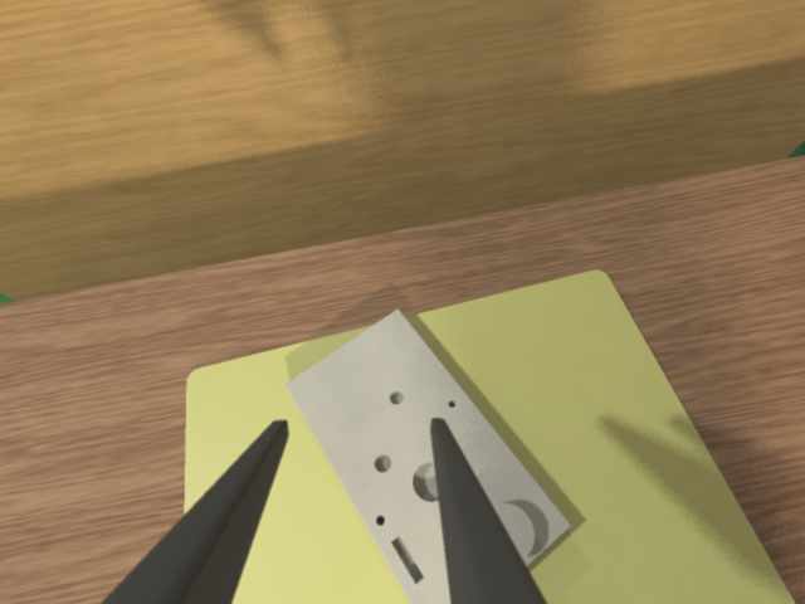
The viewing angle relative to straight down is 27 deg.
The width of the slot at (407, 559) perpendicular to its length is 0.6cm.
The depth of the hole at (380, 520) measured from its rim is 1.0cm.
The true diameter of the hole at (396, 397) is 0.9cm.
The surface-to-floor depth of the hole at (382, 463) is 0.6cm.
